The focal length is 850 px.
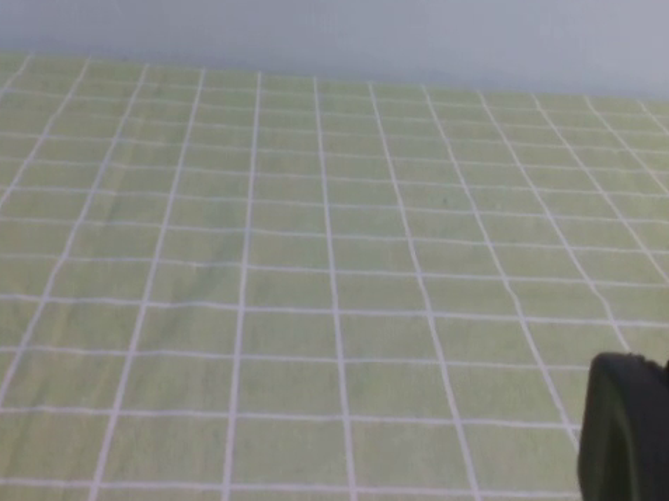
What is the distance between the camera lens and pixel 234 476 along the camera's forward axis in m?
0.326

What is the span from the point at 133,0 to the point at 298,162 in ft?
0.752

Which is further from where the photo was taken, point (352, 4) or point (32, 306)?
point (352, 4)

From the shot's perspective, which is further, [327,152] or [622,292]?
[327,152]

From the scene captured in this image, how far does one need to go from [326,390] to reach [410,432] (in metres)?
0.043

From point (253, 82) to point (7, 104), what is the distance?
19.9 cm

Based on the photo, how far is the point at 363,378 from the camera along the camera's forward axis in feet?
1.265

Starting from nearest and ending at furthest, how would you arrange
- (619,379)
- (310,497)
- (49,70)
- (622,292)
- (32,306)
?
(619,379), (310,497), (32,306), (622,292), (49,70)

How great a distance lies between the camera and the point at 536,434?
364 millimetres

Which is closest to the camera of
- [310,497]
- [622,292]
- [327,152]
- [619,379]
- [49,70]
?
[619,379]

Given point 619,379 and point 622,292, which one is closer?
point 619,379

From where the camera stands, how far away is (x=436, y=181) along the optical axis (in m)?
0.582

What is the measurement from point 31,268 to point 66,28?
13.32 inches

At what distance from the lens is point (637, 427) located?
90mm

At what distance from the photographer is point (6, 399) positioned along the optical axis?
13.90 inches

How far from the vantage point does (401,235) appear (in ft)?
1.673

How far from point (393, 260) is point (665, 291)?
15.2cm

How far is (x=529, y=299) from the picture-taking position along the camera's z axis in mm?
457

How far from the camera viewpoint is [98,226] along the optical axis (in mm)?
484

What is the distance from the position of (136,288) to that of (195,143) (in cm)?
19.3

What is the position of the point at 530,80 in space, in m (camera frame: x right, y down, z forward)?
(0.174, -0.150, 0.755)

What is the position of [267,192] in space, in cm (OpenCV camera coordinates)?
(-4.3, -3.7, 54.2)

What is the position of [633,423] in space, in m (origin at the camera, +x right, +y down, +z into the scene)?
(0.032, 0.018, 0.092)
